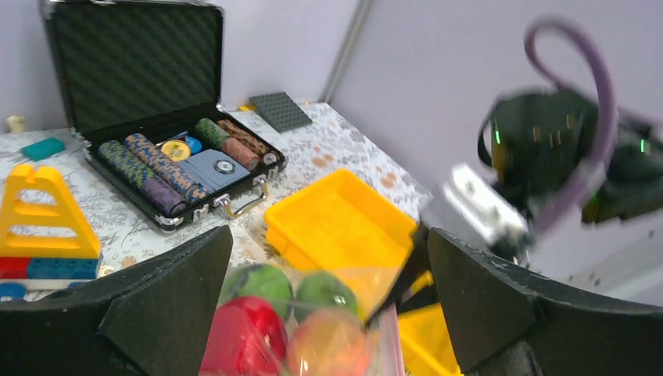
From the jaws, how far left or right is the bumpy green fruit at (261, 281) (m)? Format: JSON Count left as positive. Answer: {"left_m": 0.072}
